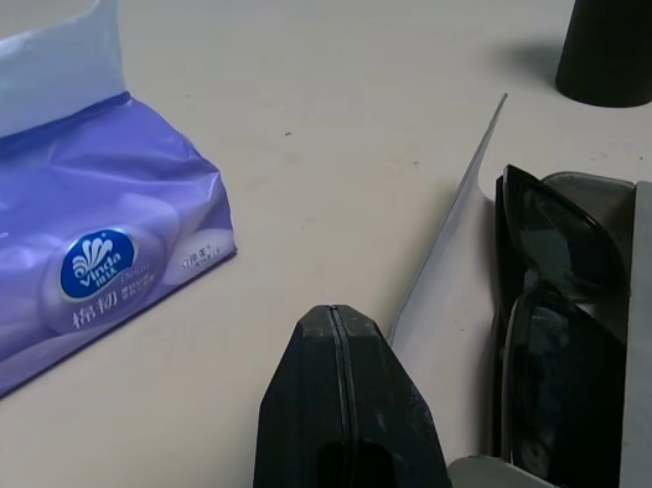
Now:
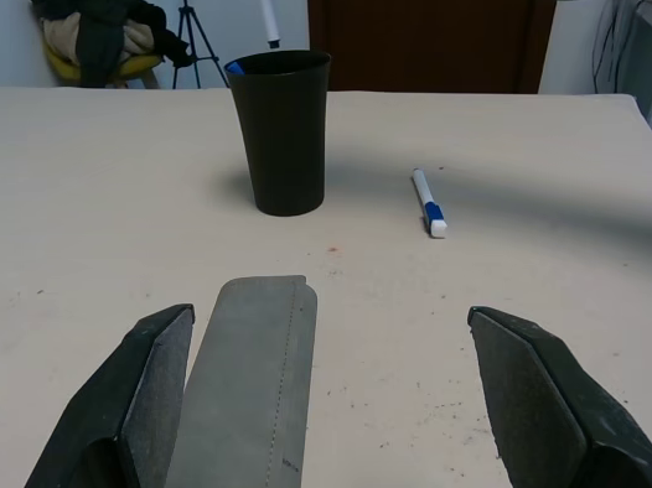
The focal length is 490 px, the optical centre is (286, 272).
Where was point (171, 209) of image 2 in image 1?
[440, 73]
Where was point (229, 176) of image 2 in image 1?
[515, 47]
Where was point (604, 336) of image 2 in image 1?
out of view
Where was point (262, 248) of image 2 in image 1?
[568, 138]
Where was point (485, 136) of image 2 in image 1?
out of view
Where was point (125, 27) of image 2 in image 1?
out of view
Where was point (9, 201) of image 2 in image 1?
[252, 36]
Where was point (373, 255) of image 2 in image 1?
out of view
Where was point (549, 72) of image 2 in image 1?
out of view
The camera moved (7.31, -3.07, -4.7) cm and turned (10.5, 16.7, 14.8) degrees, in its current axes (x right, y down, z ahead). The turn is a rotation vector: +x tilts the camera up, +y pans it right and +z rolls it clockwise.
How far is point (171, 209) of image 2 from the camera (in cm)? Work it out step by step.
Match in image 1: (440, 73)
Lens distortion: small
With the camera's turn undone = (440, 73) rotated by (-10.5, -16.7, -14.8) degrees = (250, 164)
Disparity in x = 250 - 171 = 79 px
Pixels from centre = 250 - 286 = -36 px
Depth = (focal length · move right - pixels from centre · move ahead) / disparity = (490 · 7.31 - (-36) · (-4.7)) / 79 = (3581.9 - 169.2) / 79 = 3412.7 / 79 = 43.2 cm
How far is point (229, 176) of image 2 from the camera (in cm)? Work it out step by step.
Match in image 1: (515, 47)
Lens distortion: small
With the camera's turn undone = (515, 47) rotated by (-10.5, -16.7, -14.8) degrees = (306, 133)
Disparity in x = 306 - 229 = 77 px
Pixels from centre = 306 - 286 = 20 px
Depth = (focal length · move right - pixels from centre · move ahead) / disparity = (490 · 7.31 - 20 · (-4.7)) / 77 = (3581.9 - (-94)) / 77 = 3675.9 / 77 = 47.7 cm
